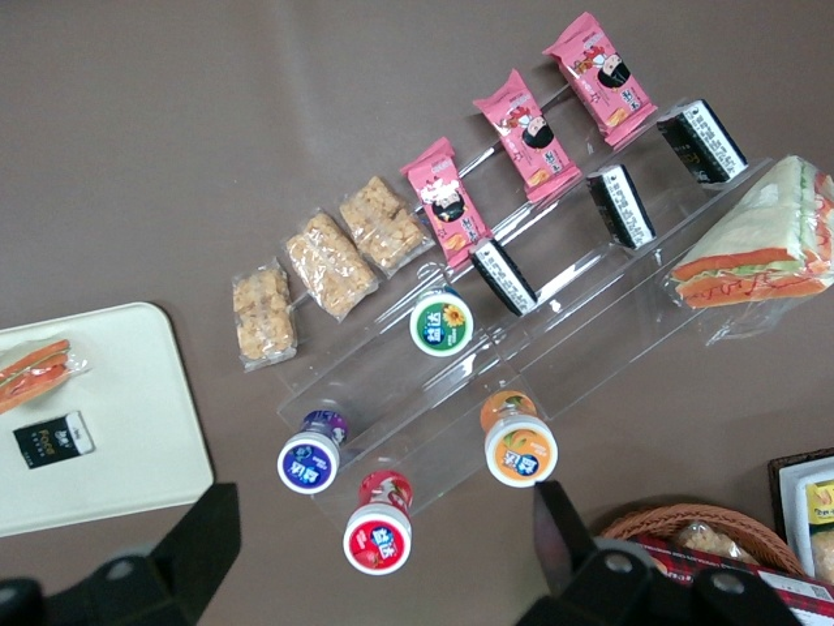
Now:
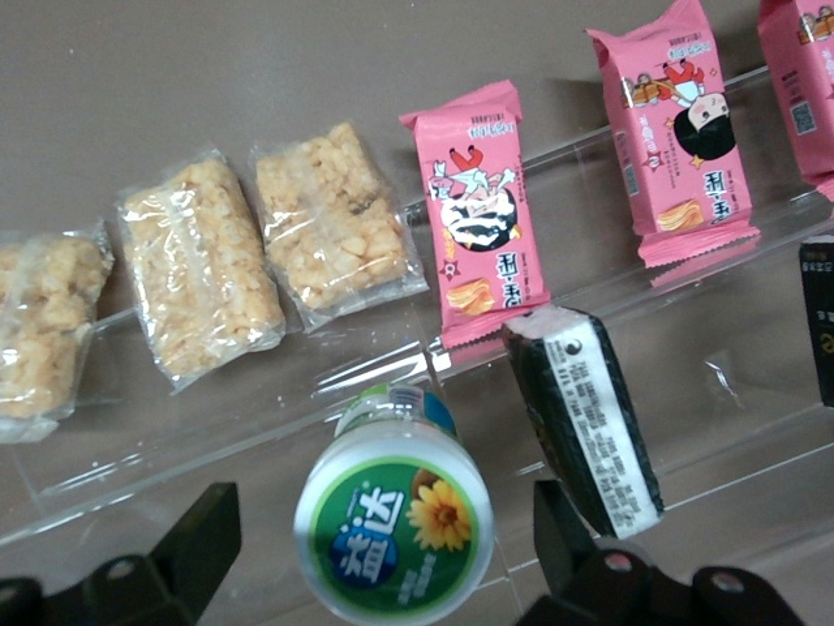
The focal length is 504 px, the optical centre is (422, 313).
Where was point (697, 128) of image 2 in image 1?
[534, 135]
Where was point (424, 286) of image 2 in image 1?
[433, 243]
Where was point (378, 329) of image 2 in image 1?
[419, 269]
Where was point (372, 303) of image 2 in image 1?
[413, 257]
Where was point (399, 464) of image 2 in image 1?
[436, 303]
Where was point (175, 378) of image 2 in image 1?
[337, 317]
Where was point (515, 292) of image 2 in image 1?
[473, 234]
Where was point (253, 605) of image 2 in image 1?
[400, 416]
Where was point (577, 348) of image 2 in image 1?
[488, 252]
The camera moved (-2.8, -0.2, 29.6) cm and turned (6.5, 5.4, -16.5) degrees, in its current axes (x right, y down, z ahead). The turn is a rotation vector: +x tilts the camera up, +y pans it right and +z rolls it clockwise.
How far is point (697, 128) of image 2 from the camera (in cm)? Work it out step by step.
Match in image 1: (534, 135)
Lens distortion: small
Corrected for the turn = (534, 135) rotated by (-6.5, -5.4, 16.5) degrees = (519, 229)
Shift in x = 519 - 697 = -178 px
Pixels from centre = 519 - 422 = 97 px
Depth = (focal length · move right - pixels from centre · move ahead) / shift = (504 · (-2.8) - 97 · 29.6) / (-178) = (-1411.2 - 2871.2) / (-178) = -4282.4 / (-178) = 24.1 cm
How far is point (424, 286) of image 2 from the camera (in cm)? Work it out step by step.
Match in image 1: (433, 243)
Lens distortion: small
Corrected for the turn = (433, 243) rotated by (-6.5, -5.4, 16.5) degrees = (397, 299)
Shift in x = 397 - 424 = -27 px
Pixels from centre = 397 - 422 = -25 px
Depth = (focal length · move right - pixels from centre · move ahead) / shift = (504 · (-2.8) - (-25) · 29.6) / (-27) = (-1411.2 - (-740)) / (-27) = -671.2 / (-27) = 24.9 cm
